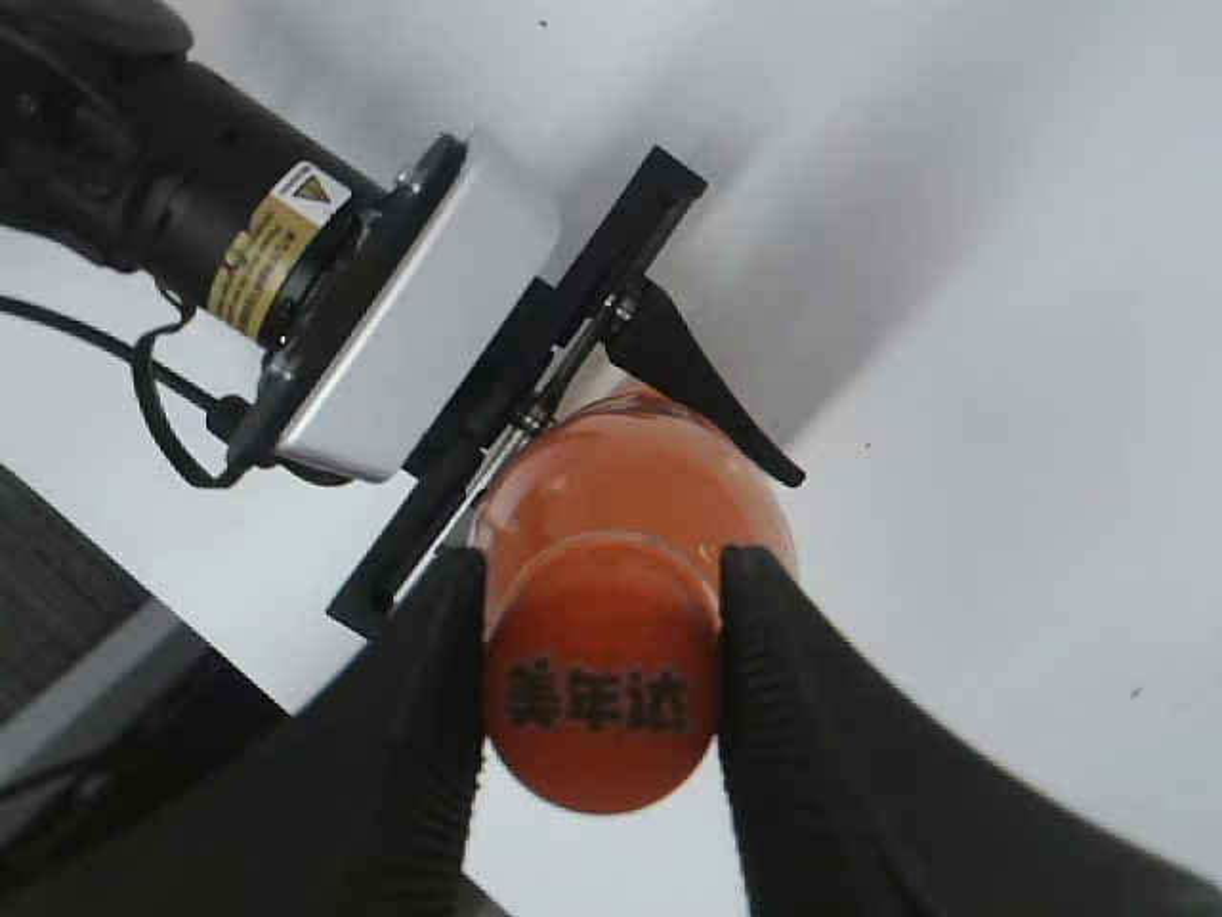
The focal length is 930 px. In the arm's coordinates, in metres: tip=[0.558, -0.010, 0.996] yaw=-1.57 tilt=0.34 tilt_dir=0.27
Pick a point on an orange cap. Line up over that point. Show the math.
Orange cap: at (602, 690)
Going straight down, the gripper lands at: (606, 621)
Gap right in the image ~ 0.000 m
Gap up in the image ~ -0.004 m
Image right, in the arm's axes = (cos(yaw), sin(yaw)) = (cos(-1.57), sin(-1.57)) = (0.001, -1.000)
Image up, in the arm's axes = (-sin(yaw), cos(yaw)) = (1.000, 0.001)
Move = gap right * image right + gap up * image up = 0.000 * (0.001, -1.000) + (-0.004) * (1.000, 0.001) = (-0.004, 0.000) m
Goal = tip + move = (0.558, -0.010) + (-0.004, 0.000) = (0.554, -0.010) m
Length of the move = sqrt((-0.004)**2 + 0.000**2) = 0.004 m
Lined up before moving (within 0.02 m)? 0.004 < 0.02, so yes
